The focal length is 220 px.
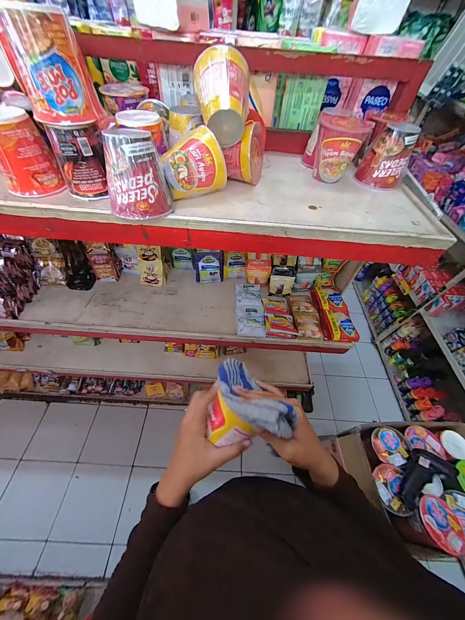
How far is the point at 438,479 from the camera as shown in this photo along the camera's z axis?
0.585m

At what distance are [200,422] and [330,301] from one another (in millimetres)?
621

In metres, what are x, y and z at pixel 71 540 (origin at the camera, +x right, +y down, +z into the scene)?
(-0.775, 1.109, 1.054)

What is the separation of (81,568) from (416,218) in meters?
1.839

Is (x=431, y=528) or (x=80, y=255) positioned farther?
(x=80, y=255)

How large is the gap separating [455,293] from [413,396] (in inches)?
27.17

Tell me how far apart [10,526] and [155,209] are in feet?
5.608

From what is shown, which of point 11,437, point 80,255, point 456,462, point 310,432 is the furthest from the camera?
point 11,437

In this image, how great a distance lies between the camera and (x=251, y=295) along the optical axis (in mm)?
761

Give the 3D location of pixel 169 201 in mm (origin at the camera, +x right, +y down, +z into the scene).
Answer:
(-110, -190, 384)

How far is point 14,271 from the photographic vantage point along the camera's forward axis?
0.680 metres

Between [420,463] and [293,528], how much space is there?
0.582 m

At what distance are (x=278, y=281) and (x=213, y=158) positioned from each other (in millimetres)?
472

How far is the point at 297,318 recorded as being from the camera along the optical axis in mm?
727

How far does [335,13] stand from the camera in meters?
1.056

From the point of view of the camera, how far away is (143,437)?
1.321 metres

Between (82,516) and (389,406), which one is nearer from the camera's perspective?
(82,516)

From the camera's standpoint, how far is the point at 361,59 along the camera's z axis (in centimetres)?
48.3

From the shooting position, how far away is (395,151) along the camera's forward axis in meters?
0.475

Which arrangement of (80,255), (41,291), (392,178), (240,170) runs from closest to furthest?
1. (240,170)
2. (392,178)
3. (41,291)
4. (80,255)

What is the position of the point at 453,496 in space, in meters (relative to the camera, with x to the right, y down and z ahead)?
(0.596, 0.504, 0.592)

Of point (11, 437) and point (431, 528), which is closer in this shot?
point (431, 528)

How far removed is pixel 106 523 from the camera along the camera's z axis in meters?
1.097
